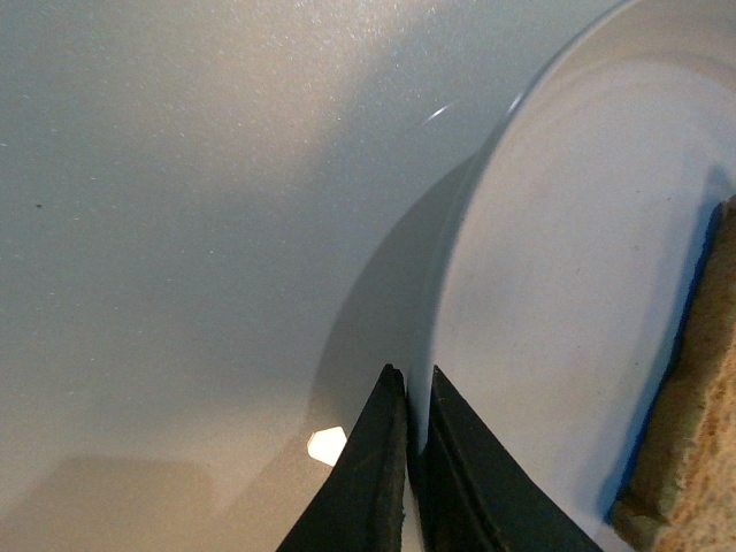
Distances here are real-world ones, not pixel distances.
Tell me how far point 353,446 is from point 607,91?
0.110 metres

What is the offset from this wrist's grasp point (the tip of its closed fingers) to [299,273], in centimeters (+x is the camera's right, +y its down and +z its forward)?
(-2.7, -2.4, 2.1)

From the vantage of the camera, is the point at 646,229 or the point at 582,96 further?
the point at 646,229

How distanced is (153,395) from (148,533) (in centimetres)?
3.7

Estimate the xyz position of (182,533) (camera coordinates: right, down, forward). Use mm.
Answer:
(-49, 67, 121)

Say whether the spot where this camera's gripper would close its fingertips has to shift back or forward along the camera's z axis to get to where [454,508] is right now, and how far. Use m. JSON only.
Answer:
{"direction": "back", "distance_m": 0.032}

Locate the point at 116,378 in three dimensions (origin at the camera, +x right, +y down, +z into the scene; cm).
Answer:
(-6.3, 2.4, 11.4)

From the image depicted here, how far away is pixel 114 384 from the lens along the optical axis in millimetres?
114

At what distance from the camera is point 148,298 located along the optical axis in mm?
114

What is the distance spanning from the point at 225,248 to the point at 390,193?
4.6 cm

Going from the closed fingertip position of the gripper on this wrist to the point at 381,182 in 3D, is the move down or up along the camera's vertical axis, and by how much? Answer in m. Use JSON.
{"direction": "up", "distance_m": 0.049}

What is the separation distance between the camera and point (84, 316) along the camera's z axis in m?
0.111

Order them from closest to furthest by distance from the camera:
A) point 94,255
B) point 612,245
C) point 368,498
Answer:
point 368,498
point 94,255
point 612,245

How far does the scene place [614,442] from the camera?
0.138 metres

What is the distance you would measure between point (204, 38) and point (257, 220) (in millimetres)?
46

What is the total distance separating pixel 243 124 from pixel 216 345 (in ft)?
0.187

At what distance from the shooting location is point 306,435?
12.7 centimetres

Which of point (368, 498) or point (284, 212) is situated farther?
point (284, 212)

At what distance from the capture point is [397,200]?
12.7 centimetres

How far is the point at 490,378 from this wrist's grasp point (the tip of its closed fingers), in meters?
0.026

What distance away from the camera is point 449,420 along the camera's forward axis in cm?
8.0

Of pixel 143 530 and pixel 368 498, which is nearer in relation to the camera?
pixel 368 498

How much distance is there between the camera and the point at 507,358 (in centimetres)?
11.7

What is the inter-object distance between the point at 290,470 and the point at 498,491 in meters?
0.076

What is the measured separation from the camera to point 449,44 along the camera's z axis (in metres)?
0.131

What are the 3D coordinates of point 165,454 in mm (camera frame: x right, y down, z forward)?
(-53, 45, 119)

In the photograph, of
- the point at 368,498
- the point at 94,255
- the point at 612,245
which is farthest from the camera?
the point at 612,245
